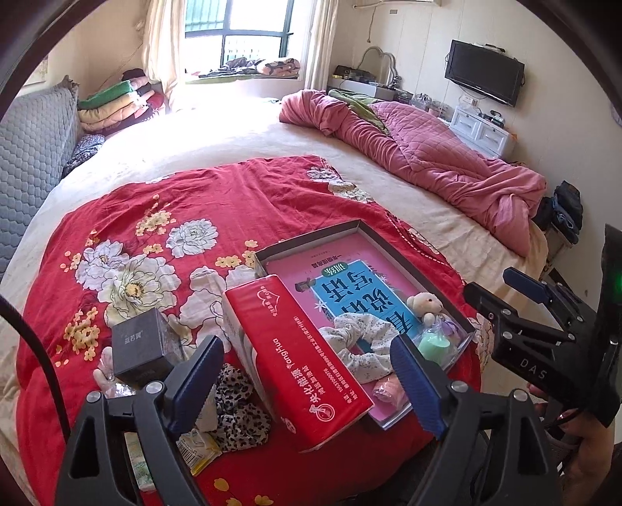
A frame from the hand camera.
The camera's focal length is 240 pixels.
1. Check whether the camera can see a leopard scrunchie.
Yes.
2. Camera-to-small teddy bear range? Roughly is fine. Write 'can't see it' for anything that's not in the picture.
0.32 m.
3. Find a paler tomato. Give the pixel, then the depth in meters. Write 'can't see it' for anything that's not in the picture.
can't see it
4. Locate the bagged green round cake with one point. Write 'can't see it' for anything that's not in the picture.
can't see it
5. Point to the long red box, then give the depth in meters. Write 'can't see it' for anything that's not in the picture.
(295, 357), 0.20 m
